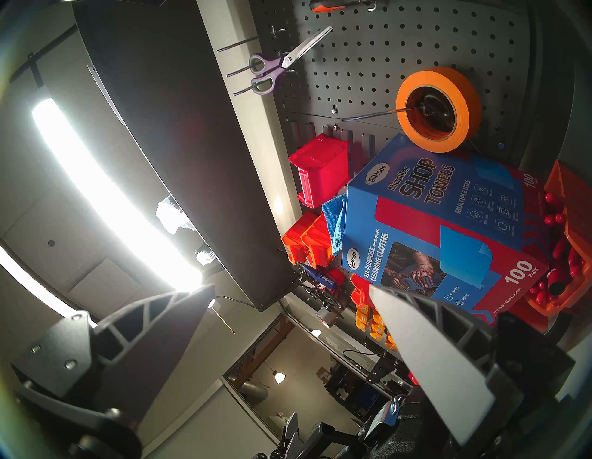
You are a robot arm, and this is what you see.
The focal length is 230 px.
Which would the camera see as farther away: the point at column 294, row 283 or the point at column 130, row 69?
The point at column 294, row 283.
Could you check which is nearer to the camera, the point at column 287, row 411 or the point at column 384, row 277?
The point at column 384, row 277.
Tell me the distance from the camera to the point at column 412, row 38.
264 mm.
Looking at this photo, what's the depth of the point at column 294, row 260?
735 mm.
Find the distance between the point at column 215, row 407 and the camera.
2193 mm.
